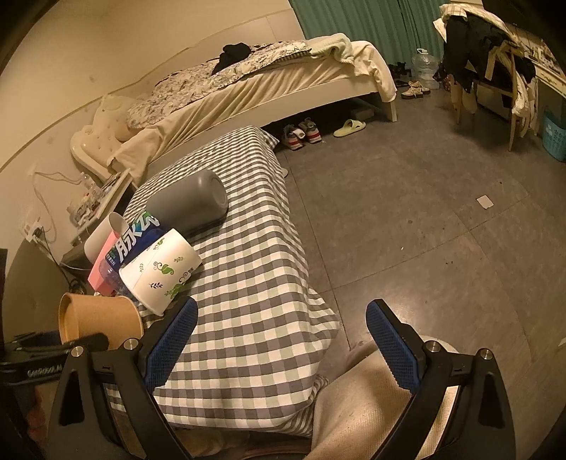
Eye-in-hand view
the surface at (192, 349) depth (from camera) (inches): 7.1
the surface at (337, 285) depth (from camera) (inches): 28.0
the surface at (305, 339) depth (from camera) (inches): 6.2
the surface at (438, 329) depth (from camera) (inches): 19.4
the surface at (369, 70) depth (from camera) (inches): 37.4
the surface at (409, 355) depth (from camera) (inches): 2.5
